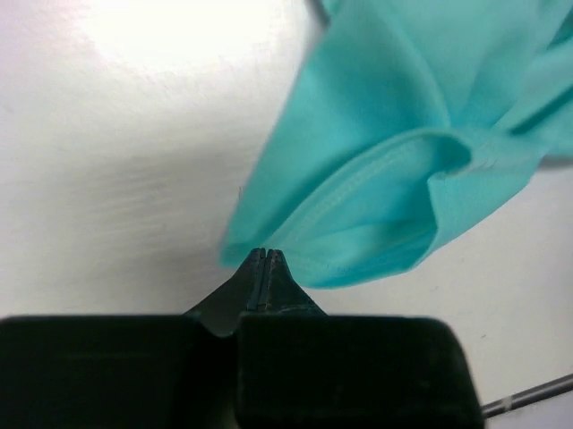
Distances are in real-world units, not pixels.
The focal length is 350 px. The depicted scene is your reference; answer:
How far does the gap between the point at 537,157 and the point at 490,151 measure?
41 mm

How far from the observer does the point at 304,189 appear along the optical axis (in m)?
0.173

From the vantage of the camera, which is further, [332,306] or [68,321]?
[332,306]

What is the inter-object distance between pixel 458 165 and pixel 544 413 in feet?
0.833

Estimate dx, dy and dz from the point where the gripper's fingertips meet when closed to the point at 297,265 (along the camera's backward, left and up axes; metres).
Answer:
(-0.034, -0.015, -0.008)

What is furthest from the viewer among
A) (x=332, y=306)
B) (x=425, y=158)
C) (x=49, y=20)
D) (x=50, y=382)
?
(x=332, y=306)

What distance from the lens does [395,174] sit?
170mm

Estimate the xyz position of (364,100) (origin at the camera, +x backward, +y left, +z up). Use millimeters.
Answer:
(-165, -40, 55)

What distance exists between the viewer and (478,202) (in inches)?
6.98

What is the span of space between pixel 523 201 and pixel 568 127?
0.156 feet

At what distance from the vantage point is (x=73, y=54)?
0.445 ft

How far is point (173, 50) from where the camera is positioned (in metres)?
0.144

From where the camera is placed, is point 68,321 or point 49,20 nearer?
point 68,321

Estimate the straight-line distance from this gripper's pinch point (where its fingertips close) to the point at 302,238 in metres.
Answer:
0.033

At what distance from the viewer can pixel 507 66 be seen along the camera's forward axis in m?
0.173

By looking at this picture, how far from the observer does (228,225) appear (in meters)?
0.172

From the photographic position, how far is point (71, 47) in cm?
13.5

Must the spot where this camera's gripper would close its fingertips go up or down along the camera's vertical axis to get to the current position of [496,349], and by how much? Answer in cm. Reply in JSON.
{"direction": "down", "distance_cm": 7.9}

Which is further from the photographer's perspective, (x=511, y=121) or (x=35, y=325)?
(x=511, y=121)

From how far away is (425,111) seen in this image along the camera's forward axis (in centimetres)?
16.5

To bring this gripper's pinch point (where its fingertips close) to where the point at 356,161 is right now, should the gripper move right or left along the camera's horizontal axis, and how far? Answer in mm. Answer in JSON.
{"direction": "right", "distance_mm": 42}

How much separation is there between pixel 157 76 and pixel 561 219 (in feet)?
0.845

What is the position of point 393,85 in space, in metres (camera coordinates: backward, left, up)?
(-0.161, -0.052, 0.061)

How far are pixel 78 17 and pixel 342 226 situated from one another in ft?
0.474

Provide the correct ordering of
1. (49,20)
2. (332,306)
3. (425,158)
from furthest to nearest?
1. (332,306)
2. (425,158)
3. (49,20)

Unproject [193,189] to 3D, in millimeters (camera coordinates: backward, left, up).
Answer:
(-163, 40, 13)
